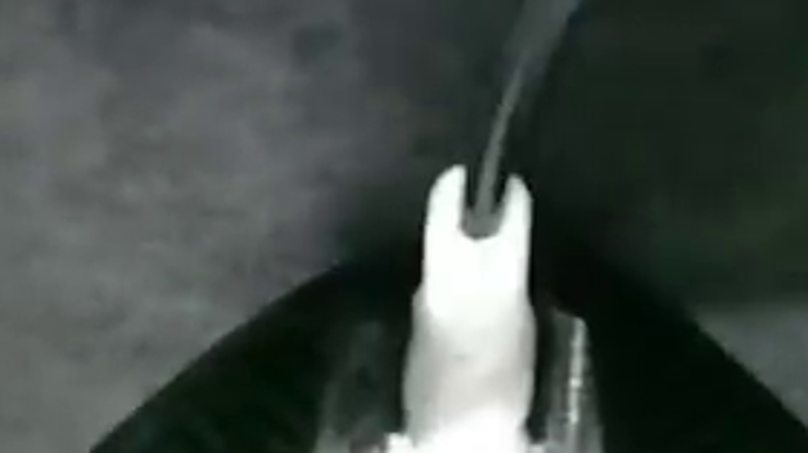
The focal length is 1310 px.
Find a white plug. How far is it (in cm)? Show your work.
Pixel: (466, 437)
Endpoints: (404, 367), (536, 378)
Span in the image = √((536 − 404)² + (378 − 367)²) = 132 px
Physical span ≈ 1.2 cm
Distance from the camera = focal length × physical span ÷ span in the image = 1310 × 1.2 ÷ 132 = 11.9 cm
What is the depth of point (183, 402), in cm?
10.3
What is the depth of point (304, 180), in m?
0.106
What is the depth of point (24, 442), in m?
0.154
